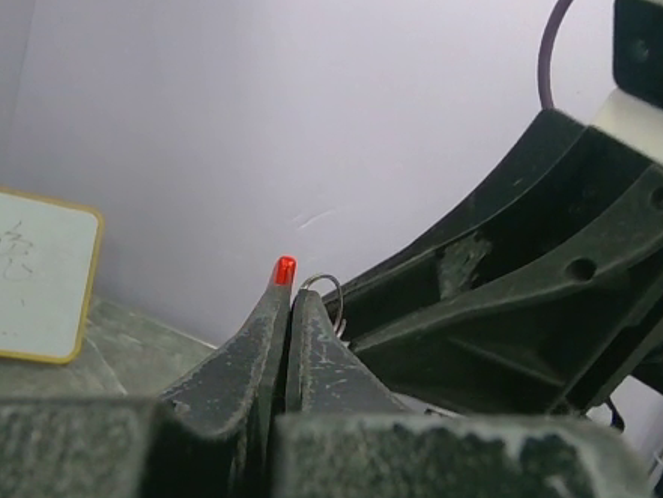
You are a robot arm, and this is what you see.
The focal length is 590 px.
Q: Please tell me the depth of the surface at <563, 406> as seen from the camera.
(a) 4.1 inches
(b) 2.0 inches
(c) 1.0 inches
(d) 8.3 inches
A: d
Q: How distant is the surface at <563, 406> from the surface at <471, 294>?
(a) 5.4 inches
(b) 11.7 inches
(c) 2.5 inches
A: c
Q: Which lies at the greater depth: the surface at <90, 303> or the surface at <471, 294>?
(a) the surface at <471, 294>
(b) the surface at <90, 303>
A: b
Q: In three-dimensional space, how far apart are the surface at <164, 175> and the surface at <2, 193>?
(a) 4.1 inches
(b) 5.8 inches
(c) 8.2 inches
(d) 11.4 inches
A: c
Q: From where this photo was taken, how far away is the surface at <2, 193>?
(a) 52.4 inches
(b) 27.6 inches
A: b
Q: Estimate depth: the surface at <27, 348>.
(a) 24.6 inches
(b) 37.1 inches
(c) 56.1 inches
A: a
Q: the camera and the surface at <148, 325> more than 20 inches apart?
(a) No
(b) Yes
A: b
